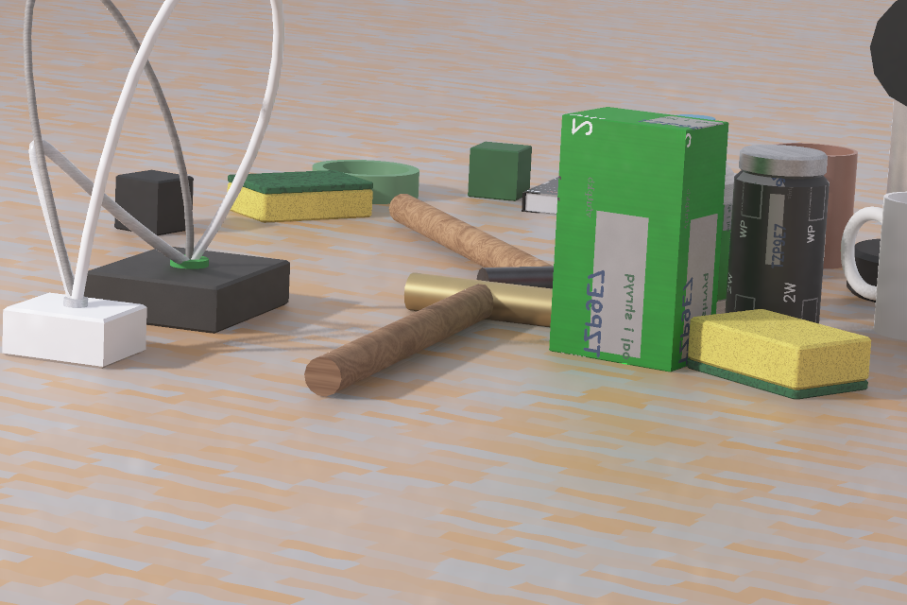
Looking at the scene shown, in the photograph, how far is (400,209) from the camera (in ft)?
8.10

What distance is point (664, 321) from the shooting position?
1982mm

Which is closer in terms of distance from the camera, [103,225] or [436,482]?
[436,482]

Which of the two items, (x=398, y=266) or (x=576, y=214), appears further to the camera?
(x=398, y=266)

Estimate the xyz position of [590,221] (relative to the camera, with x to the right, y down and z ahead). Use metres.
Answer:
(0.091, -0.054, 2.001)

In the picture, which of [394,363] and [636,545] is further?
[394,363]

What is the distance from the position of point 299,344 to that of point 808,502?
463 millimetres

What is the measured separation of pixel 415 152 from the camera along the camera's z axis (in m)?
2.90

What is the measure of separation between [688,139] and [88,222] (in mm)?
391

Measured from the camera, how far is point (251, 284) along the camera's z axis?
2080 mm

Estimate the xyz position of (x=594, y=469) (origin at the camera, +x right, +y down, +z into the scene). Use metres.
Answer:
(0.081, 0.095, 1.721)

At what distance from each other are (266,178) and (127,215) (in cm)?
49.1

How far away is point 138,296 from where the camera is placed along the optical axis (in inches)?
80.67

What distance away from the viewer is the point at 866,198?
276.0 centimetres

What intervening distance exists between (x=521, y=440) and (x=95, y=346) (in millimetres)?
302

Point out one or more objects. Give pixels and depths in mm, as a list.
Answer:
- hammer (428,325): 1998 mm
- jar (778,231): 2047 mm

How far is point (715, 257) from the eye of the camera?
201.7 cm

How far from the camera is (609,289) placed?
200.0 cm
